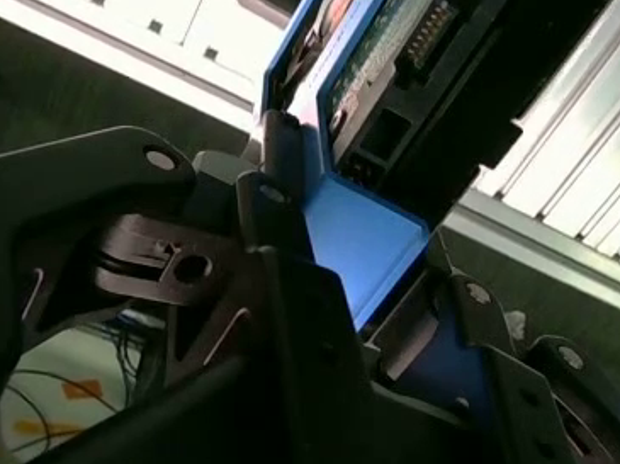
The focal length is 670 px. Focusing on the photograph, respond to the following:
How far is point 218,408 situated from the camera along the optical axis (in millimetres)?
76

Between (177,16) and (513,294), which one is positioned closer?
(177,16)

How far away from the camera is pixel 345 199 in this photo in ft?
0.43

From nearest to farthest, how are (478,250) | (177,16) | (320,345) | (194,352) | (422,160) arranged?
(320,345), (194,352), (422,160), (177,16), (478,250)

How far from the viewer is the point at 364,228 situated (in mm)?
134

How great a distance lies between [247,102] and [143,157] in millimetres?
372

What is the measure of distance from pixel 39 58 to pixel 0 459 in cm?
135.8

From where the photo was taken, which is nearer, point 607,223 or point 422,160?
point 422,160

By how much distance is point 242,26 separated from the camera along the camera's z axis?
0.45m

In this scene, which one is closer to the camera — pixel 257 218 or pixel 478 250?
pixel 257 218

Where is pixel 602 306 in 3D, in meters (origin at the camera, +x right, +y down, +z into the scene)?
(0.695, 0.178, 1.613)

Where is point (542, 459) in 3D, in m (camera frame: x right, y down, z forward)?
(0.030, 0.030, 0.088)

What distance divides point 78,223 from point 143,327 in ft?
4.33

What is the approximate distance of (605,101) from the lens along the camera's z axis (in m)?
0.48

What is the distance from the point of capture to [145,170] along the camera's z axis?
106 mm

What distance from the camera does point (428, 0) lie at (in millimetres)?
123

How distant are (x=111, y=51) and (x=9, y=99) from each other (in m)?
1.00

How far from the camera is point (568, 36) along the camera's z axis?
4.54 inches

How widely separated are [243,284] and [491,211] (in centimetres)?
45.0

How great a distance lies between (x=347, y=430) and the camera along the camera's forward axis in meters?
0.08

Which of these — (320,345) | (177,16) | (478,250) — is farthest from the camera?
(478,250)

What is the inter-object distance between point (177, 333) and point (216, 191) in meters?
0.03

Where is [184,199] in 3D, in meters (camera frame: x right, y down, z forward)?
(-0.021, -0.005, 0.112)
